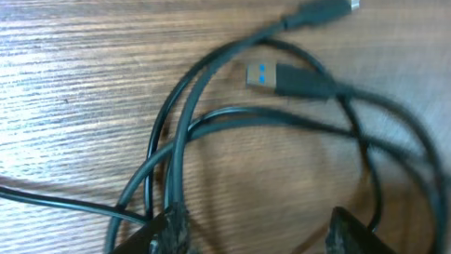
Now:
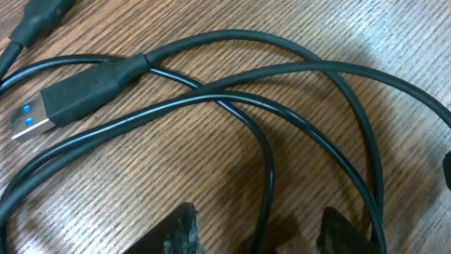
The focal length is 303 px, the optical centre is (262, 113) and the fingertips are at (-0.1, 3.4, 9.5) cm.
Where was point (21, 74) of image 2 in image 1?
[270, 42]
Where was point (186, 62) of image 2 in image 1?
[363, 109]
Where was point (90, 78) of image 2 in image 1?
[314, 80]
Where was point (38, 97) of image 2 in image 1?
[273, 65]
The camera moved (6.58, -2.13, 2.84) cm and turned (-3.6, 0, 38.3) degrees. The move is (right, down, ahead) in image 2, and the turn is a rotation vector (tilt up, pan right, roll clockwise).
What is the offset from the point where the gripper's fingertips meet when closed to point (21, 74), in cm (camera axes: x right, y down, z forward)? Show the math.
Same point in image 1: (270, 42)
Lens distortion: small
Without the rotation = (270, 42) rotated by (3.6, 0, -38.3) degrees = (217, 34)
Disparity in x = 217 - 21 = 196 px
Pixels from centre = 217 - 262 = -45 px
Depth = (focal length · move right - pixels from centre · move ahead) / disparity = (303 · 6.58 - (-45) · 2.84) / 196 = (1993.74 - (-127.8)) / 196 = 2121.54 / 196 = 10.8 cm
Right of the camera = (x - centre x) · depth / focal length = (21 - 262) · 10.8 / 303 = -8.6 cm
Down from the camera = (y - centre y) · depth / focal length = (74 - 113) · 10.8 / 303 = -1.4 cm
Offset = (right, down, depth) - fingertips = (-8.6, -1.4, 10.8) - (-0.1, 3.4, 9.5) = (-8.5, -4.8, 1.3) cm
Would closing now pinch that exact spot? no
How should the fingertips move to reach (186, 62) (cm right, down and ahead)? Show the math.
Same point in image 1: (363, 109)
Lens distortion: small
Without the rotation = (363, 109) rotated by (3.6, 0, -38.3) degrees = (333, 29)
Disparity in x = 333 - 186 = 147 px
Pixels from centre = 333 - 262 = 71 px
Depth = (focal length · move right - pixels from centre · move ahead) / disparity = (303 · 6.58 - 71 · 2.84) / 147 = (1993.74 - 201.64) / 147 = 1792.1 / 147 = 12.2 cm
Right of the camera = (x - centre x) · depth / focal length = (186 - 262) · 12.2 / 303 = -3.1 cm
Down from the camera = (y - centre y) · depth / focal length = (62 - 113) · 12.2 / 303 = -2.1 cm
Offset = (right, down, depth) - fingertips = (-3.1, -2.1, 12.2) - (-0.1, 3.4, 9.5) = (-3.0, -5.5, 2.7) cm
Would closing now pinch that exact spot? no
